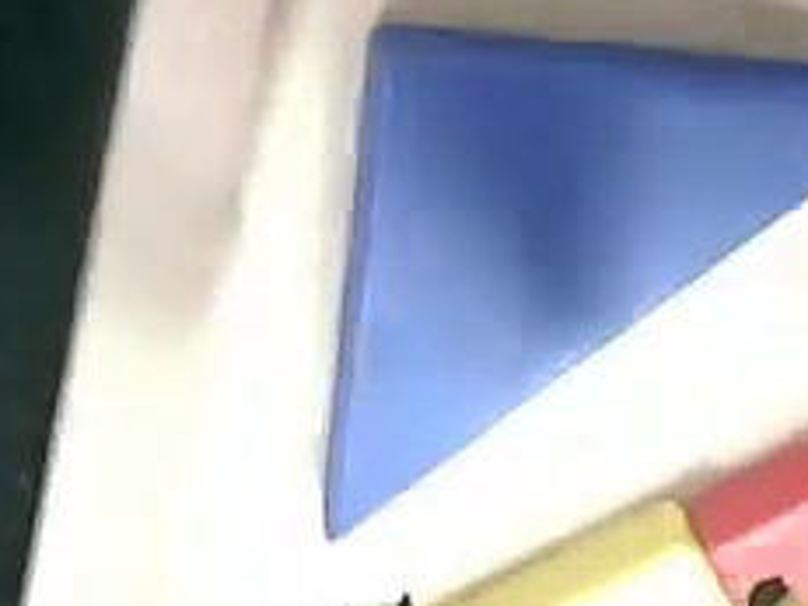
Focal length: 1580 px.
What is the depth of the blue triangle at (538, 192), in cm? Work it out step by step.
Actual size ≈ 3.6 cm
Edge pixels: (417, 25), (632, 323)
Apparent size = √((632 − 417)² + (323 − 25)²) = 367 px
Depth = focal length × actual size ÷ apparent size = 1580 × 3.6 ÷ 367 = 15.5 cm
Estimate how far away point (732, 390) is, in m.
0.17
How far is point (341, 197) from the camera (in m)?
0.15
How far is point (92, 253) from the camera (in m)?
0.15
